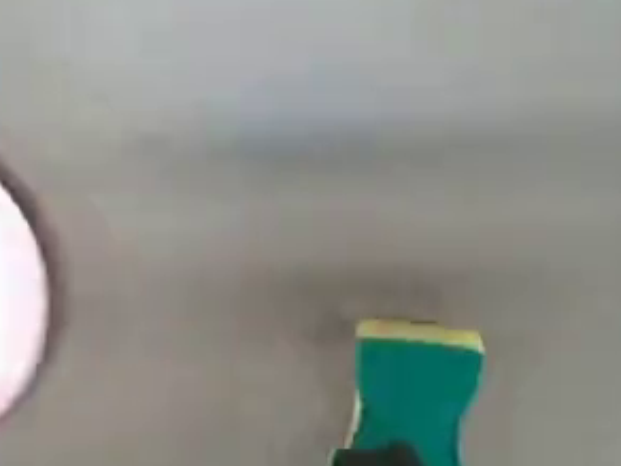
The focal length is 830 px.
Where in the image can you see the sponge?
(413,396)

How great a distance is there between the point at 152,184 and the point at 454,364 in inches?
7.56

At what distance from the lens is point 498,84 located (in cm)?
44.8

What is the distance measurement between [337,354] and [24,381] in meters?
0.18

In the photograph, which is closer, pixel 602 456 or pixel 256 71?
pixel 256 71

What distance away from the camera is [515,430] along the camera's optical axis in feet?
1.61

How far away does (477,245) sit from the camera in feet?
1.53

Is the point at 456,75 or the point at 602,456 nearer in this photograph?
the point at 456,75

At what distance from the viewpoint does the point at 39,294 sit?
0.45 metres

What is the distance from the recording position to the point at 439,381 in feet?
1.50

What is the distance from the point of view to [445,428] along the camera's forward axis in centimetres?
46.6

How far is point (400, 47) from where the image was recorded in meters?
0.44

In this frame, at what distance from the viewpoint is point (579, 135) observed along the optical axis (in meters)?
0.46

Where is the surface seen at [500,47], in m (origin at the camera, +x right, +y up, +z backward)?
(0.099, 0.098, -0.445)

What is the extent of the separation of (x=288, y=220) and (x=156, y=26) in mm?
129

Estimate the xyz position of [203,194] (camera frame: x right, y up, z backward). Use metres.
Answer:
(-0.061, 0.022, -0.458)

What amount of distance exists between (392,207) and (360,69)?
0.255ft

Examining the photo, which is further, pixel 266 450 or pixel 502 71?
pixel 266 450
